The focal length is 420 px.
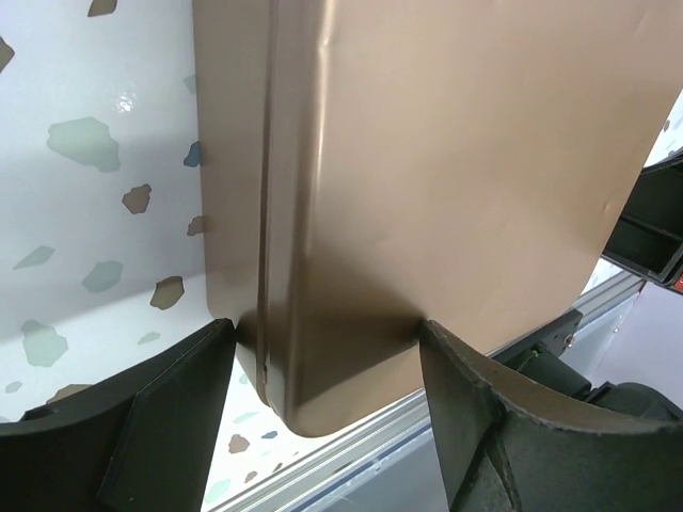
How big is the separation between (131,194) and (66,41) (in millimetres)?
46

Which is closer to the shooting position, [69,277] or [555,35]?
[555,35]

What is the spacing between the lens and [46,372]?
0.15 meters

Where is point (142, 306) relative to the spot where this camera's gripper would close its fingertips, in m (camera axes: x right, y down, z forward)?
(-0.072, -0.006, 0.013)

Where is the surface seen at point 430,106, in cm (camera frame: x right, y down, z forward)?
(2.0, -3.8, 10.2)

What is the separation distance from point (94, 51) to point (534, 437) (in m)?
0.14

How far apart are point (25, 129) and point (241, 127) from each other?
0.199 ft

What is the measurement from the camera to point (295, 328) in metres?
0.11

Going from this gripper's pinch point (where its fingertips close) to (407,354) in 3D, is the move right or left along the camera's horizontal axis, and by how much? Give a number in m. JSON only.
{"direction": "right", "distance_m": 0.030}

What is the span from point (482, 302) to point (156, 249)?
128mm

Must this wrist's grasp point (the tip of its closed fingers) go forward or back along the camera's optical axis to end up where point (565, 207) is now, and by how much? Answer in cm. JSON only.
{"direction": "forward", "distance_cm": 2.3}

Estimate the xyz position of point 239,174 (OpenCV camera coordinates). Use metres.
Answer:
(-0.031, -0.024, 0.117)

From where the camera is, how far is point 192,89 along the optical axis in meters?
0.13

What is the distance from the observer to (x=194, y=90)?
13.2 centimetres

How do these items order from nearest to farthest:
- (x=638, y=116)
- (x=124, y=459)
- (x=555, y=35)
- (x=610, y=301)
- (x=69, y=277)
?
(x=124, y=459), (x=555, y=35), (x=69, y=277), (x=638, y=116), (x=610, y=301)

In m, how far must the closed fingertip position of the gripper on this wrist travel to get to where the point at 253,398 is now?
0.11

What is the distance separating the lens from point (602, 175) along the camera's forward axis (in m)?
0.18

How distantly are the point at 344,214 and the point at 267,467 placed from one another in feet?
0.77

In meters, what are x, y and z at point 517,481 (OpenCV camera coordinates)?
(0.027, 0.036, 0.067)

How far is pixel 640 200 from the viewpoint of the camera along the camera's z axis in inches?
8.77

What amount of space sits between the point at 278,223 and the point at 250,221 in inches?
0.60

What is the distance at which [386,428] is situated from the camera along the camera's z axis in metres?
0.35

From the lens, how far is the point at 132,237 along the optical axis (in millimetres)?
145

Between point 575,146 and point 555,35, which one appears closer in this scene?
point 555,35

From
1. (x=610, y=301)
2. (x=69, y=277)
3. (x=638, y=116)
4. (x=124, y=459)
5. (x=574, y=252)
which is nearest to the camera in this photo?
(x=124, y=459)

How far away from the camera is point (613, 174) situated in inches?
7.15

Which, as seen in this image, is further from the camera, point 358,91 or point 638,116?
point 638,116
